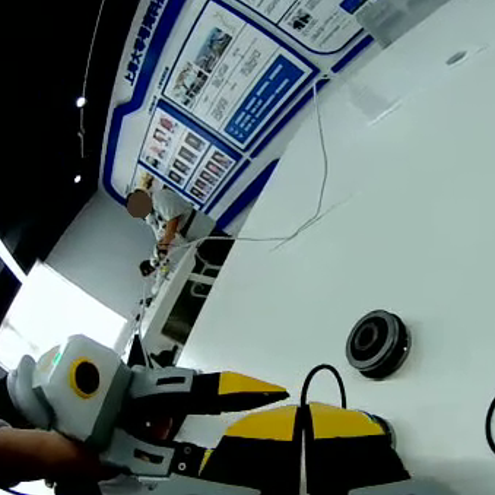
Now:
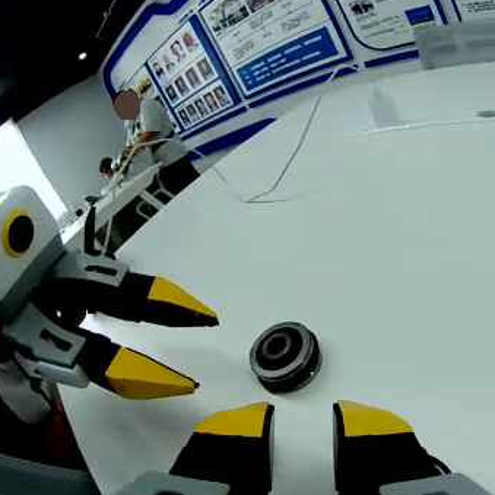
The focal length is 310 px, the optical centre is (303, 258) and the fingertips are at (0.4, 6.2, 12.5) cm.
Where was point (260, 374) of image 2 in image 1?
[359, 366]
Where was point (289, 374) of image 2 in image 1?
[384, 357]
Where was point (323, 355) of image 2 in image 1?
[410, 329]
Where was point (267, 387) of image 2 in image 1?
[369, 376]
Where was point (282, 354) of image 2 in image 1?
[373, 341]
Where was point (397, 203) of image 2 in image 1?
[418, 173]
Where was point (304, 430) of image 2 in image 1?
[417, 399]
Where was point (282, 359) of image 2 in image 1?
[374, 346]
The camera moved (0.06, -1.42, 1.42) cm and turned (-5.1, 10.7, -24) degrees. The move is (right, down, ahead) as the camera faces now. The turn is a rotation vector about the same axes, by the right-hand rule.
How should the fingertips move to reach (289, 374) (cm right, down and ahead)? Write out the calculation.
Same point in image 1: (384, 357)
Lens distortion: small
With the camera's turn undone = (384, 357) rotated by (5.1, -10.7, 24) degrees = (286, 338)
Parallax in y = 338 - 374 = -36 px
Pixels from centre = 338 - 258 = 80 px
Depth = (focal length * move down - pixels from centre * move ahead) / parallax = (310 * (-1.42) - 80 * 1.42) / (-36) = (-440.2 - 113.6) / (-36) = -553.8 / (-36) = 15.4 cm
Right of the camera ~ -0.7 cm
Down from the camera ~ 6.1 cm
From the fingertips = (right, down, depth) - fingertips = (-0.7, 6.1, 15.4) - (0.4, 6.2, 12.5) = (-1.1, -0.1, 2.9) cm
Would closing now pinch that exact spot? no
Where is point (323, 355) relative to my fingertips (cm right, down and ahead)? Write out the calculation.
Same point in image 1: (410, 329)
Lens distortion: too large to triangulate
Depth by eye ~ 18.5 cm
Right of the camera ~ 1.3 cm
Down from the camera ~ 6.0 cm
From the fingertips = (right, down, depth) - fingertips = (1.3, 6.0, 18.5) - (0.4, 6.2, 12.5) = (0.9, -0.2, 6.0) cm
Would closing now pinch that exact spot? no
